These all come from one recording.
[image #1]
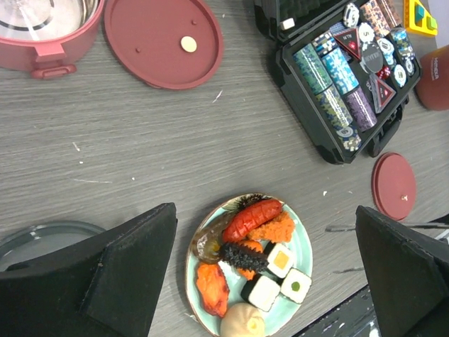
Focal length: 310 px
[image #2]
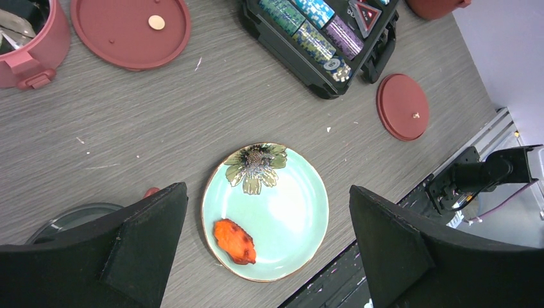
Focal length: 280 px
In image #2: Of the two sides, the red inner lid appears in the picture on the right.
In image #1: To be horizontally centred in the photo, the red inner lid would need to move right.
